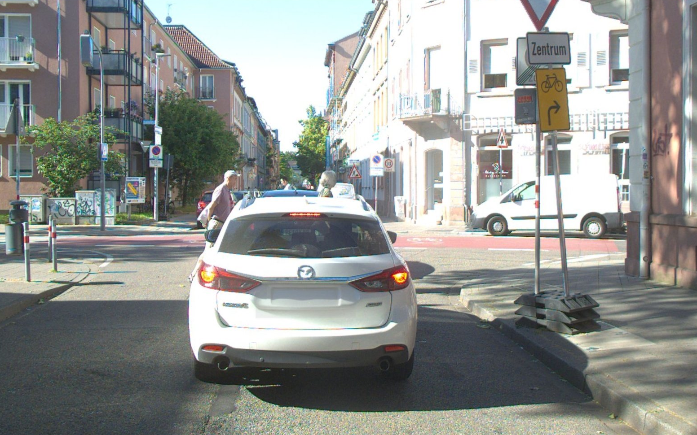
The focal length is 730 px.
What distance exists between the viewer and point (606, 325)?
7.50 m

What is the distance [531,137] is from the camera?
28425mm

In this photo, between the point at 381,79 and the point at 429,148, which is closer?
the point at 429,148

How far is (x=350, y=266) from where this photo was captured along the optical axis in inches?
203

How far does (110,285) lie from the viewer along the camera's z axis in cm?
1132

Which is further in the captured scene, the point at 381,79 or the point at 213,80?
the point at 213,80

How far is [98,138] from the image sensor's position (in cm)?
2987

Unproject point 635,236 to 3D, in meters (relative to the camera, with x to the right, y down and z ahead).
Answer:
(4.32, 0.27, 11.06)

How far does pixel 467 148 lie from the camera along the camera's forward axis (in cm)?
2920

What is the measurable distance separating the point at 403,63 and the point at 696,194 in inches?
1025

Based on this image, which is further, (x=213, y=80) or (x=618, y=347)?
(x=213, y=80)

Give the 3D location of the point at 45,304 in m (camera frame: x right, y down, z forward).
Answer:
(-4.10, 1.13, 9.75)

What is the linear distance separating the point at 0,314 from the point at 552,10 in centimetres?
768

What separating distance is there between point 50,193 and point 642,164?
25.6m

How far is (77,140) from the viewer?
32.2 meters

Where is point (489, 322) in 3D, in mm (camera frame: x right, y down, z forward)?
(1678, 1192, 8747)

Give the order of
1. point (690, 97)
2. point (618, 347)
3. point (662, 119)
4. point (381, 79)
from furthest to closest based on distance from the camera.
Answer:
1. point (381, 79)
2. point (662, 119)
3. point (690, 97)
4. point (618, 347)

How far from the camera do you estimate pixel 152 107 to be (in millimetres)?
43465

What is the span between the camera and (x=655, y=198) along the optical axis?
10585mm

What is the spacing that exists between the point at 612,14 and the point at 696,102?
2.45 metres

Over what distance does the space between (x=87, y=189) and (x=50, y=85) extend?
4.73 meters

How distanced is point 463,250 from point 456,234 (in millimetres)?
6164

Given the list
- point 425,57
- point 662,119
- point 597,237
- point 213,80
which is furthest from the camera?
point 213,80
